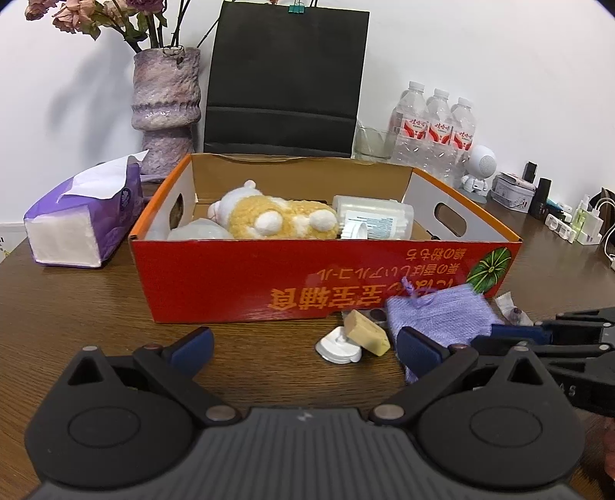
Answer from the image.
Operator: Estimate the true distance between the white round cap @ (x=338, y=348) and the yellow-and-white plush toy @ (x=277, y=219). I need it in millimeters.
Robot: A straight line from the white round cap @ (x=338, y=348) to the yellow-and-white plush toy @ (x=277, y=219) would be 116 millimeters long.
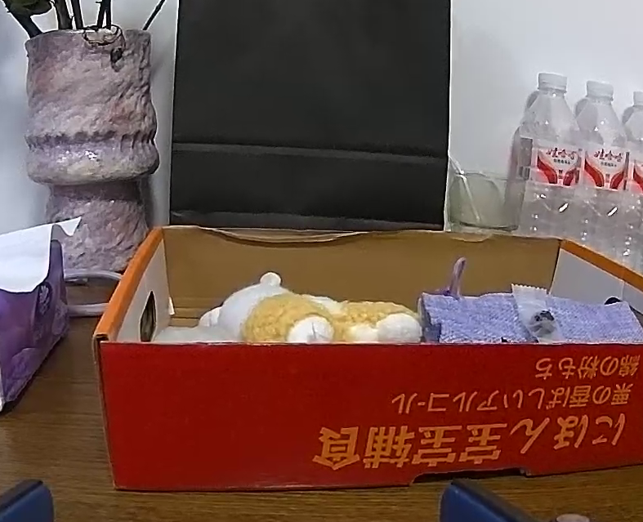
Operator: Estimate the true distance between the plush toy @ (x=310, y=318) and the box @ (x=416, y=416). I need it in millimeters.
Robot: A straight line from the plush toy @ (x=310, y=318) to the box @ (x=416, y=416) would be 83 millimeters long.
